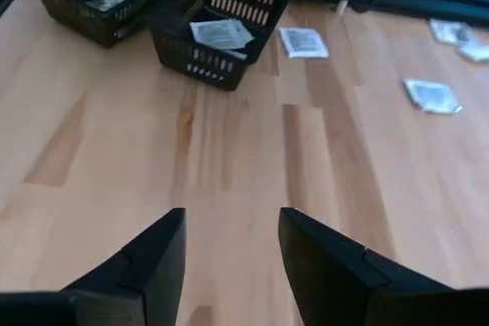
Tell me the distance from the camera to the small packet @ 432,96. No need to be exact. 38 cm
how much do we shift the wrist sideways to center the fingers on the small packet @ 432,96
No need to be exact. right by 25 cm
